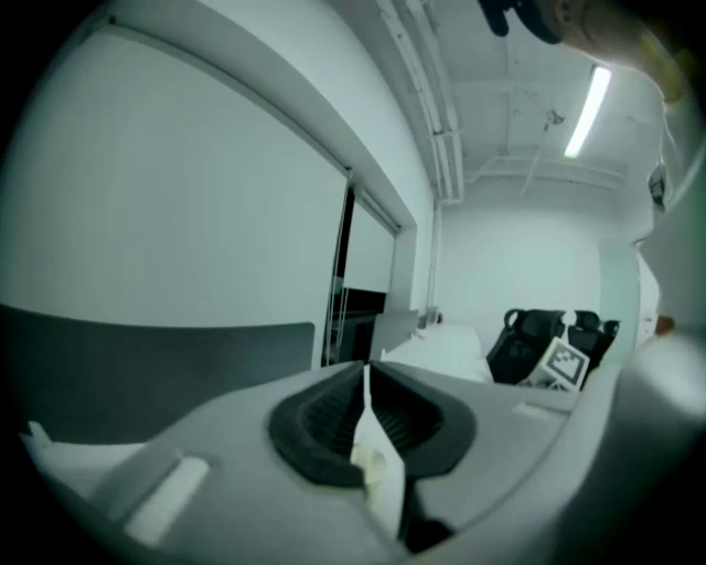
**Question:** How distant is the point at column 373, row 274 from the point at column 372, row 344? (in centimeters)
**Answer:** They're about 64.2 cm apart.

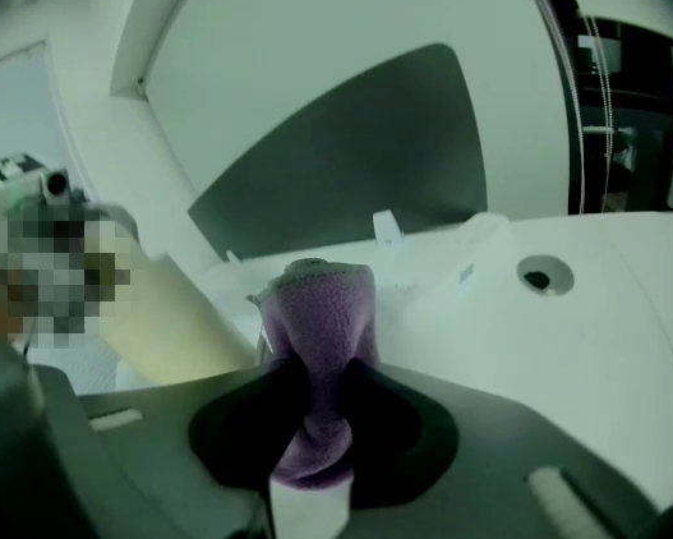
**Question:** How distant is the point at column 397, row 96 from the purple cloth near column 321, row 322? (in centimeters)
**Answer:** They're about 27.8 cm apart.

